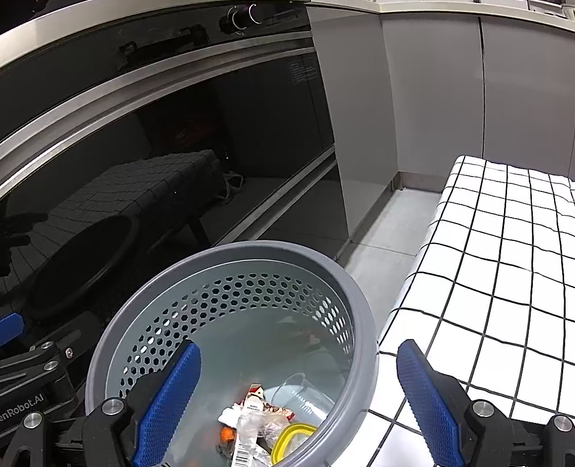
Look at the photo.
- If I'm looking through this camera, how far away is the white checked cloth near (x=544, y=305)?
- I'd estimate 193 mm.
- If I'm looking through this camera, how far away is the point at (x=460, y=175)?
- I'd estimate 401 mm.
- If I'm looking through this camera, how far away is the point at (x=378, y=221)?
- I'd estimate 1086 mm.
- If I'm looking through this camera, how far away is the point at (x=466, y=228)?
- I'd estimate 301 mm.
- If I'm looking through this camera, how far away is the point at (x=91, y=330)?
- I'd estimate 144 mm.
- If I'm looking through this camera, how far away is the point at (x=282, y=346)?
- I'd estimate 374 mm.
